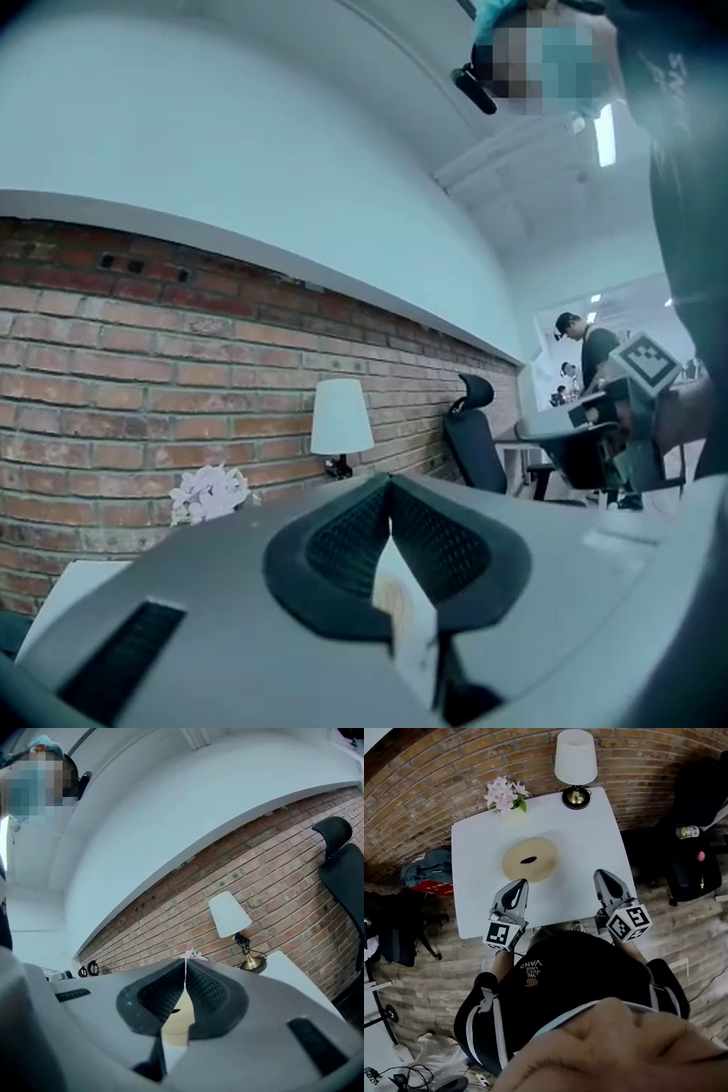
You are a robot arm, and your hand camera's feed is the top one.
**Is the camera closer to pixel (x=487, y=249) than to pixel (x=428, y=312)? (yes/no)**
No.

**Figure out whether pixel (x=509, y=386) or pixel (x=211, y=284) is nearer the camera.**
Pixel (x=211, y=284).

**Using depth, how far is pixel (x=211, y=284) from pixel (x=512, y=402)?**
253 centimetres.

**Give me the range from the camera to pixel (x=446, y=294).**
103 centimetres.

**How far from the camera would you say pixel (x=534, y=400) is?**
216 centimetres.

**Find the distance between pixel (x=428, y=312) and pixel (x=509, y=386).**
177 centimetres.

